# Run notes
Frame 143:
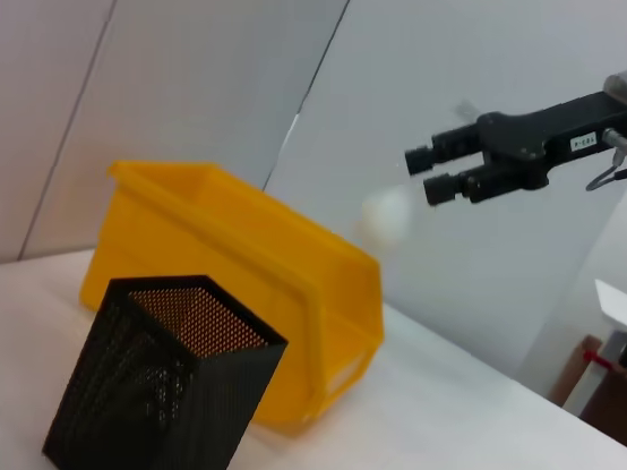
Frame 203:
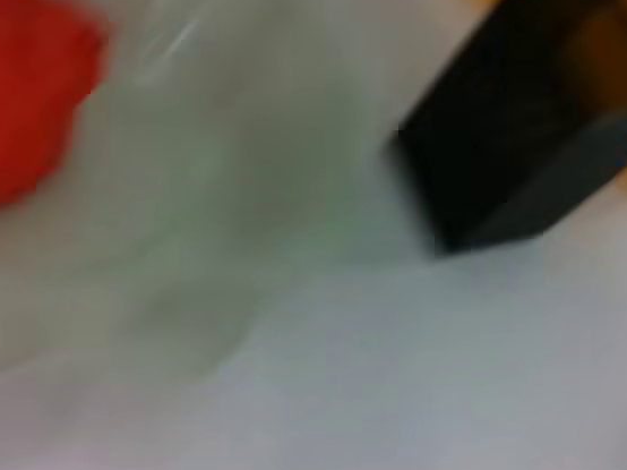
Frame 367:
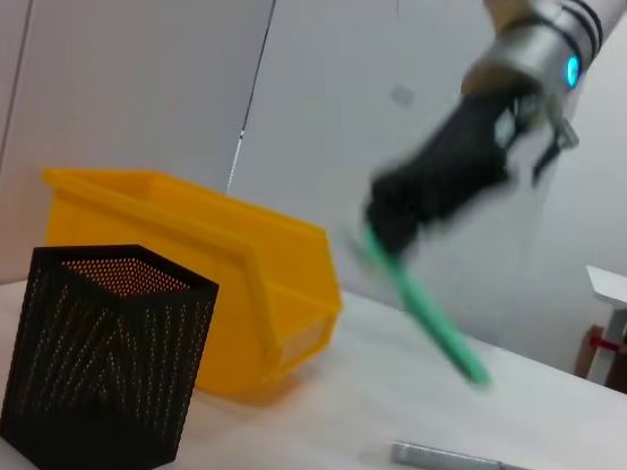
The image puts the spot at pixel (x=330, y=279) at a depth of 0.578 meters.
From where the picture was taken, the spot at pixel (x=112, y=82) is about 0.647 meters away.
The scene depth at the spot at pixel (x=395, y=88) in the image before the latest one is 0.381 meters.
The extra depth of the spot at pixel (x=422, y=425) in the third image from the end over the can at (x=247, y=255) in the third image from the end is 0.140 meters.
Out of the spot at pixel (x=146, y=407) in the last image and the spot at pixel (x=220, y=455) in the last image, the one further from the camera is the spot at pixel (x=220, y=455) in the last image.
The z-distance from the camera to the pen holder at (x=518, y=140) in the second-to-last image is 0.287 meters.
